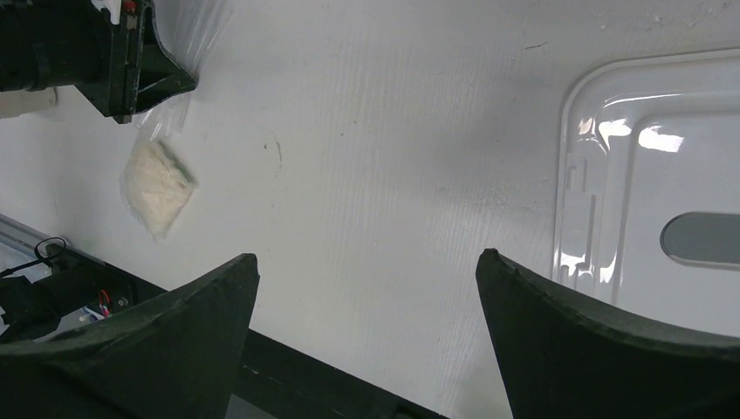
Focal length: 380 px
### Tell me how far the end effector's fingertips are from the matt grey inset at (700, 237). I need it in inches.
around 9 inches

